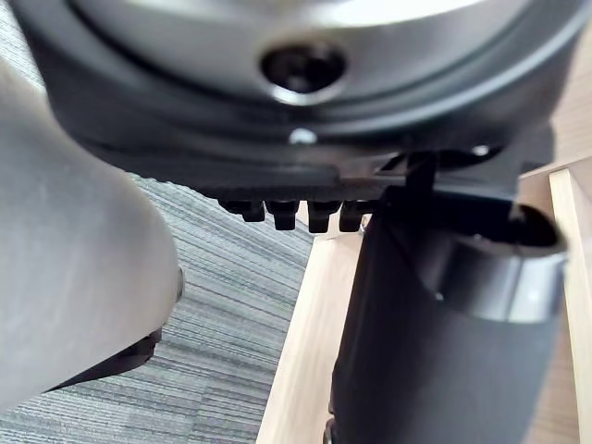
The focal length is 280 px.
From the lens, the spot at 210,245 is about 51.5 cm away.
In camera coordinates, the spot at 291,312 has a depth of 58.2 cm.
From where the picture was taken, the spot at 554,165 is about 28.6 cm away.
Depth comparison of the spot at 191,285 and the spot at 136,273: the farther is the spot at 191,285.
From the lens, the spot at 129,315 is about 13.4 cm away.
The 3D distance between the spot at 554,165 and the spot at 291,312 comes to 47.5 cm.
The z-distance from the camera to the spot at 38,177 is 8.8 cm.
